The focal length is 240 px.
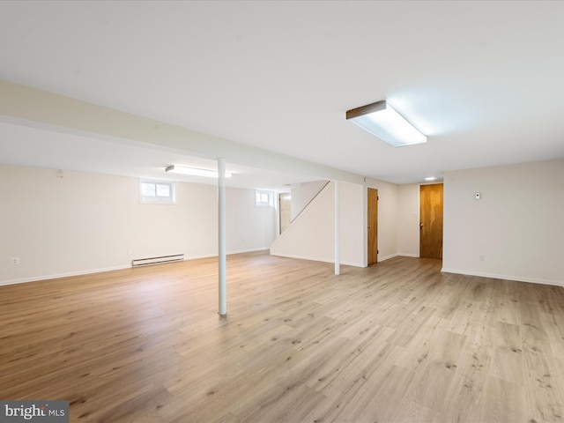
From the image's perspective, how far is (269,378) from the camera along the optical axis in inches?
78.1

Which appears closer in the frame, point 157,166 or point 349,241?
point 157,166

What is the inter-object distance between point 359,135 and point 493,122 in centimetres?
137

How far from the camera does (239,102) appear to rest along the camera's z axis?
2119 mm

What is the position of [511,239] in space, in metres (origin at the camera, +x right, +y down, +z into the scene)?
(4.67, 0.56, 4.84)

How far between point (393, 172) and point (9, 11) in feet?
19.6

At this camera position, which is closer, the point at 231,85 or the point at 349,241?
the point at 231,85

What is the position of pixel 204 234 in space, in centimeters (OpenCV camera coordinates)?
(-255, 76, 780)

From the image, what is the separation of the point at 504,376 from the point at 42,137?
5.57 meters

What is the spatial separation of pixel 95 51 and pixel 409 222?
8384 mm

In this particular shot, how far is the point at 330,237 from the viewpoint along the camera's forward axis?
6848mm

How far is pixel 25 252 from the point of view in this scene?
4.89m

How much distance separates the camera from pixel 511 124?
2635 mm

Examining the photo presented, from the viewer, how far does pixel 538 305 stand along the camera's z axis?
11.5 ft

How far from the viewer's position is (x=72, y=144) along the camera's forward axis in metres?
3.33

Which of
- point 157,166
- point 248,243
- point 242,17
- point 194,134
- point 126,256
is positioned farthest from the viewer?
point 248,243

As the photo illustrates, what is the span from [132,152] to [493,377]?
505 centimetres

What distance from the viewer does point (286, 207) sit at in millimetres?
10188

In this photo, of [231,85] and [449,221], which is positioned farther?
[449,221]

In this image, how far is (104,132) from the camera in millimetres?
2182

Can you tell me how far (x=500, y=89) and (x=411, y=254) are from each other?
268 inches

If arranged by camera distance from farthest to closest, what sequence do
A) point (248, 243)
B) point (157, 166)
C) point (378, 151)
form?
point (248, 243) → point (157, 166) → point (378, 151)

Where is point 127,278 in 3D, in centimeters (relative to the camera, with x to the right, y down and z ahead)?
(-342, 147, 527)
